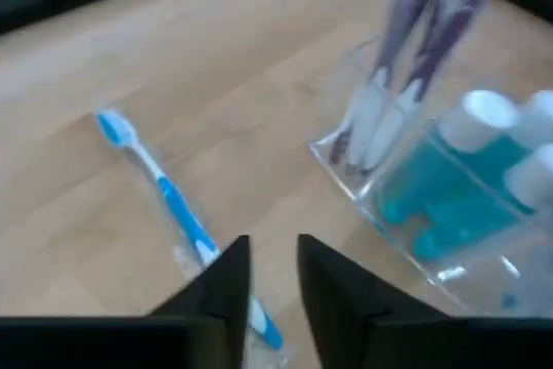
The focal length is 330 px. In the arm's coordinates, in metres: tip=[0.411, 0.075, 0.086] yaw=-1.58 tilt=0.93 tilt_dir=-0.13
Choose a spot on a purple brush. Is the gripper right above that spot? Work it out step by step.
Purple brush: pixel (393, 39)
Spot straight below the gripper: (231, 311)
Gap right in the picture ≈ 0.077 m
Gap up in the picture ≈ 0.130 m
Picture right, in the arm's axes = (cos(yaw), sin(yaw)) = (cos(-1.58), sin(-1.58)) = (-0.009, -1.000)
Picture up, in the arm's axes = (-sin(yaw), cos(yaw)) = (1.000, -0.009)
Move = gap right × picture right + gap up × picture up = 0.077 × (-0.009, -1.000) + 0.130 × (1.000, -0.009) = (0.129, -0.078) m
Goal = tip + move = (0.411, 0.075) + (0.129, -0.078) = (0.540, -0.003) m
Distance to move = √(0.129² + (-0.078)²) = 0.151 m
Lined up (within 0.02 m)? 0.151 ≥ 0.02, so no
